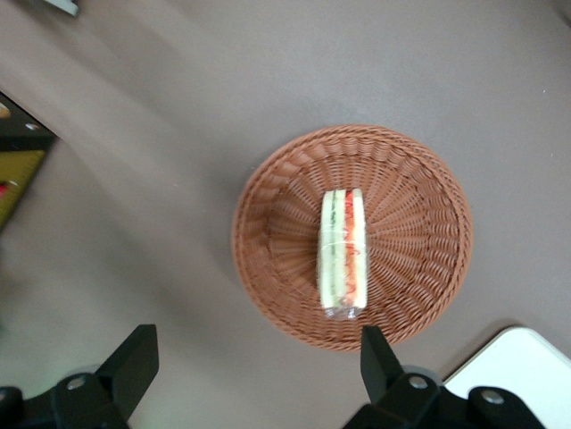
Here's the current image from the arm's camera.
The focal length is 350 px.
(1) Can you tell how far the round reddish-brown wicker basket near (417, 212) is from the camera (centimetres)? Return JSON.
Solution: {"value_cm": 45.0}
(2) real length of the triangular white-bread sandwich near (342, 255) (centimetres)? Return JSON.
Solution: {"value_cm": 15.5}
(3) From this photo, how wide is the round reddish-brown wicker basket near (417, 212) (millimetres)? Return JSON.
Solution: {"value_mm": 288}
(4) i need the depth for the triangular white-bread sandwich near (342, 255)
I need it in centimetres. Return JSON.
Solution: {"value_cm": 38.9}
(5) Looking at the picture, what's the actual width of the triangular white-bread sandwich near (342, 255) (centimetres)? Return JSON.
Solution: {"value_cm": 5.4}
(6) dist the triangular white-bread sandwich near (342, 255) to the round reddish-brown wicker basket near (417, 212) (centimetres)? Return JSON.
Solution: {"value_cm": 13.3}
